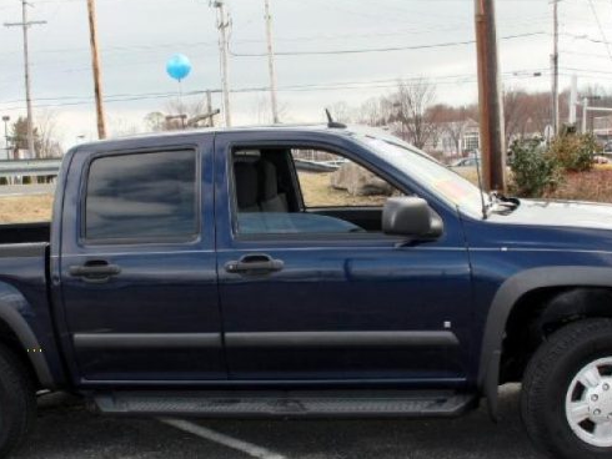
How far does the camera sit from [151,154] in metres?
4.94

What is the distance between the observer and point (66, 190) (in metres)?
4.97

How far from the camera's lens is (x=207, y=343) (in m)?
4.68

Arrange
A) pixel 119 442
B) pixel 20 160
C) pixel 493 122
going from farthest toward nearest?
pixel 20 160 → pixel 493 122 → pixel 119 442

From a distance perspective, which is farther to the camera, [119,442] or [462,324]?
[119,442]

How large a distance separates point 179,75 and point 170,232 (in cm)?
1997

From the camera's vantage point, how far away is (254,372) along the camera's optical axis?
4708 millimetres

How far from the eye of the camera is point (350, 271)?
4.51 meters

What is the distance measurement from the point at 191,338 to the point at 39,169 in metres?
14.7

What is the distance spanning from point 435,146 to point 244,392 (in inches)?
1597

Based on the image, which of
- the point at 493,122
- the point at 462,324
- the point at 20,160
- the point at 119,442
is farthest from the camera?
the point at 20,160

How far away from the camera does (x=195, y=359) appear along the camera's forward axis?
15.5 feet

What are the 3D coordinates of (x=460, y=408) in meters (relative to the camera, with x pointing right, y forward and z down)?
(0.78, 4.48, 0.90)

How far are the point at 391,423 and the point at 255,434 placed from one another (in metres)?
0.85

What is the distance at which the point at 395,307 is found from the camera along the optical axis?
449 cm

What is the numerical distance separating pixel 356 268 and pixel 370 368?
0.53m

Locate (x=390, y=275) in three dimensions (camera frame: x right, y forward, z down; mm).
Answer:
(423, 4483, 230)

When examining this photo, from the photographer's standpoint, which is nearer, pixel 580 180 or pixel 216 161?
pixel 216 161

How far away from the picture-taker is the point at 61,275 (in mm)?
4813

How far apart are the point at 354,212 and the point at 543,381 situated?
65.6 inches

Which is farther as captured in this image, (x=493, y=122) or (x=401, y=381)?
(x=493, y=122)

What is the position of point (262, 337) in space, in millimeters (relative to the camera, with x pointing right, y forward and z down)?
(-224, 4609, 562)

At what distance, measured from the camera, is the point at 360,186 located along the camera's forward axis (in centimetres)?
1421
